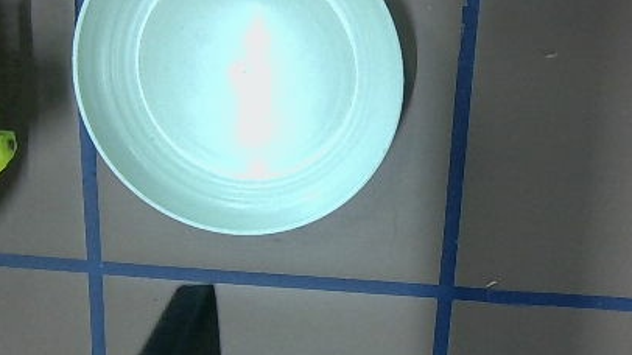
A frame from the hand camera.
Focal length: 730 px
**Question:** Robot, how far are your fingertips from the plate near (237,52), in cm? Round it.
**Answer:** 31 cm.

